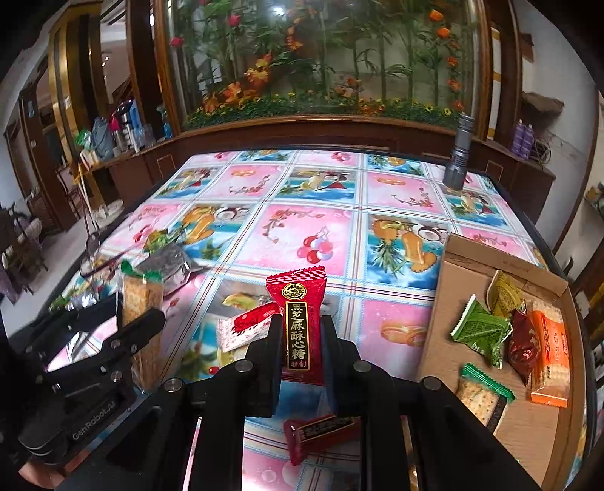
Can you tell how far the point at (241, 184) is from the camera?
About 41.5 cm.
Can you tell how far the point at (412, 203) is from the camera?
About 32.6 cm.
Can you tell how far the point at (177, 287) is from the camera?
About 23.0 cm.
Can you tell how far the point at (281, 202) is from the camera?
About 34.6 cm.
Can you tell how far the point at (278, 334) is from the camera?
About 10.0 cm.
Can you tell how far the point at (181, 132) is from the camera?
About 114.0 cm.
